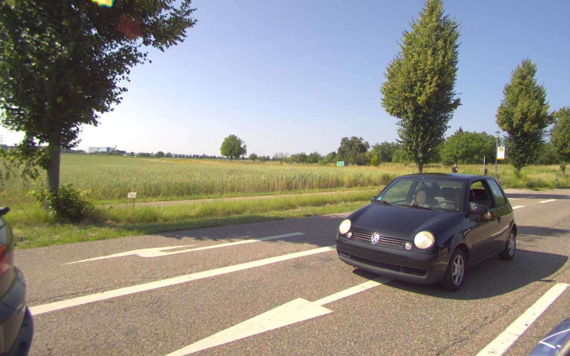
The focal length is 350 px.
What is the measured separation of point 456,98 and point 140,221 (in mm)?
17400

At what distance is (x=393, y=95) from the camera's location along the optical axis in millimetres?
21225

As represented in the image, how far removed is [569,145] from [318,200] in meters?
48.9

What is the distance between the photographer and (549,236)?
329 inches

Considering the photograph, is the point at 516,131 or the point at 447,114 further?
the point at 516,131

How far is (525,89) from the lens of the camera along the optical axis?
34.1 m

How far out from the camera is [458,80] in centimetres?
2077

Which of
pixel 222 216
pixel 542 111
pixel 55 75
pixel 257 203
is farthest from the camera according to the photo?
pixel 542 111

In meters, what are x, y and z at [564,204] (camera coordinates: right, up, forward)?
(12.26, -1.11, 16.32)

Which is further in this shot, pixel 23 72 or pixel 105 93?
pixel 105 93

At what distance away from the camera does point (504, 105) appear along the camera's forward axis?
3470 cm

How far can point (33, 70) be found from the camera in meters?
7.12

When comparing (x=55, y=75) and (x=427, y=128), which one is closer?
(x=55, y=75)

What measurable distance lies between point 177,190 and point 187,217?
6.36 metres

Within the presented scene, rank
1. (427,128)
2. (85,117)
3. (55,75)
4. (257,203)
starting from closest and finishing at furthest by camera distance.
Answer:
(55,75)
(85,117)
(257,203)
(427,128)

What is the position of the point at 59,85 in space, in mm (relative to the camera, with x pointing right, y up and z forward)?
(-5014, 1989, 7571)

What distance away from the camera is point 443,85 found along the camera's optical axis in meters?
19.8

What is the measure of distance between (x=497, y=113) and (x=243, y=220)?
33112mm

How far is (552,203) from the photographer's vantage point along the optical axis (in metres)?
16.6

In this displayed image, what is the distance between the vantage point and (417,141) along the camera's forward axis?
20616 millimetres

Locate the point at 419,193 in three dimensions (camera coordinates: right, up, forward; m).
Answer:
(2.22, -0.25, 6.03)

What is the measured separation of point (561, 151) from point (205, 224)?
56.5 metres

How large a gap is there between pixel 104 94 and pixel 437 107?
17.9 metres
